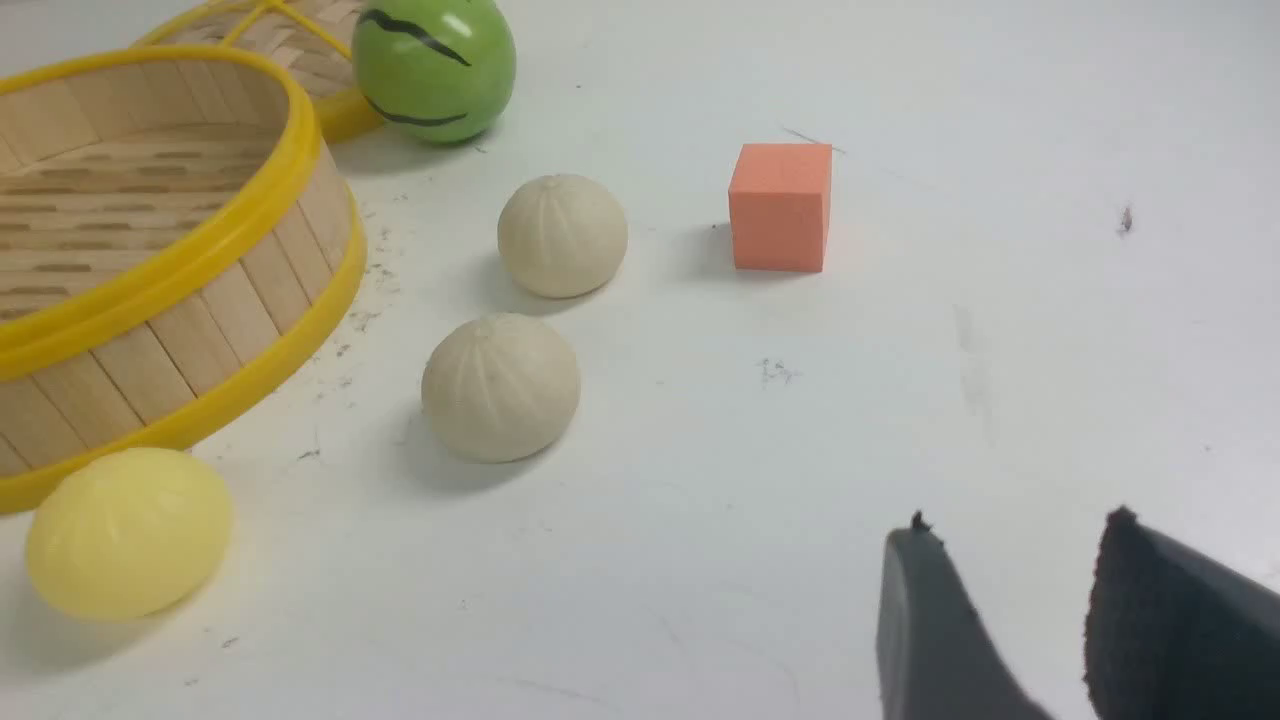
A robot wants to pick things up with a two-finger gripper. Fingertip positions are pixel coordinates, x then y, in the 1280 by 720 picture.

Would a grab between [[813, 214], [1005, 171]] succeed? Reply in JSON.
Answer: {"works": false, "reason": "finger_hits_object"}

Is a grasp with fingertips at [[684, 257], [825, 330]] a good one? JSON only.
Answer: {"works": false, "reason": "slips"}

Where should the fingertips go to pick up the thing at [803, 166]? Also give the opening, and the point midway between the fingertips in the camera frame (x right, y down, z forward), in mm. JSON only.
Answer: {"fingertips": [[712, 227], [859, 230]], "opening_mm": 57, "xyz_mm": [49, -57, 352]}

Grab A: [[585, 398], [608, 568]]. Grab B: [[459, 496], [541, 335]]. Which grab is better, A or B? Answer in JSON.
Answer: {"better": "B", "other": "finger_hits_object"}

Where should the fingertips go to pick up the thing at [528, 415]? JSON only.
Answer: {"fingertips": [[415, 493], [577, 332]]}

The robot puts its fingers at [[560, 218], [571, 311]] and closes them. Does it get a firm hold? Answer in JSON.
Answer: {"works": true}

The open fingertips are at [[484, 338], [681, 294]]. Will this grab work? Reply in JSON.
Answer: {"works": false, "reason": "misses"}

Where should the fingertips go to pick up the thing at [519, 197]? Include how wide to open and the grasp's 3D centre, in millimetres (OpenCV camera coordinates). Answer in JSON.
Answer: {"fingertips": [[477, 274], [657, 232]], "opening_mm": 73, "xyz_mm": [-36, -49, 358]}

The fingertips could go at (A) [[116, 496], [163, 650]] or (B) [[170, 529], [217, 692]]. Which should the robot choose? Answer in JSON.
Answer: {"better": "A", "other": "finger_hits_object"}

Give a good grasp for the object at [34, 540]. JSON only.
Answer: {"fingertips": [[28, 659], [246, 455]]}

